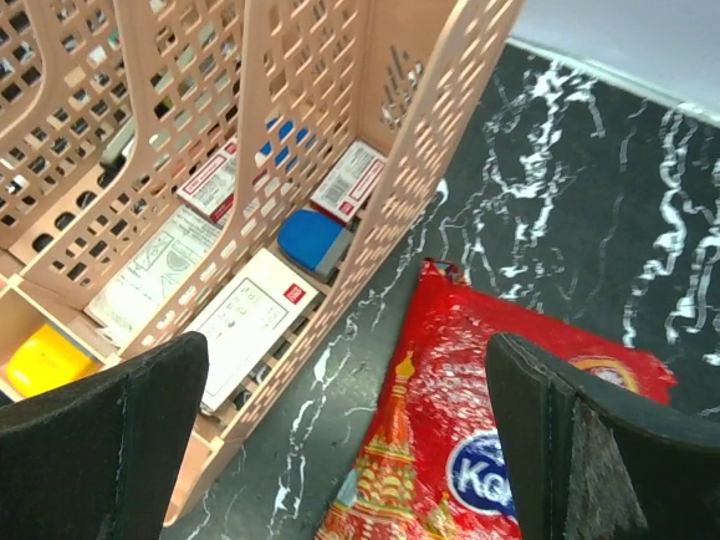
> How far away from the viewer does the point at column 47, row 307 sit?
approx. 0.323 meters
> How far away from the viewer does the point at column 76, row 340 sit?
approx. 0.323 meters
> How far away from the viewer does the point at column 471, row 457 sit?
approx. 0.326 meters
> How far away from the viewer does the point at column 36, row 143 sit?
approx. 0.361 meters
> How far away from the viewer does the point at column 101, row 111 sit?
approx. 0.392 meters
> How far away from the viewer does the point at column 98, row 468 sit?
approx. 0.086 meters
